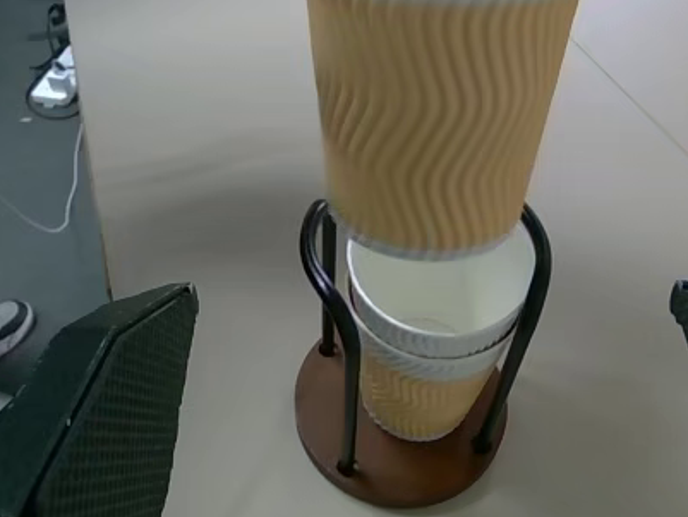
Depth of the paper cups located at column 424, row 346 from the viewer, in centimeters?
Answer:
Around 24.0 cm
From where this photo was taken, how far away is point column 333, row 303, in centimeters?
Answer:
Around 22.9 cm
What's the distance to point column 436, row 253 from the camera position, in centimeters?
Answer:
Around 18.7 cm
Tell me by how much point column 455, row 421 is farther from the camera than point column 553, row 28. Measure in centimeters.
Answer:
Around 15.3 cm
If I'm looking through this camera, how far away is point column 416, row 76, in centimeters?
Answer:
Around 15.2 cm
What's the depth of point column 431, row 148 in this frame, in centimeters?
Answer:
Around 16.5 cm
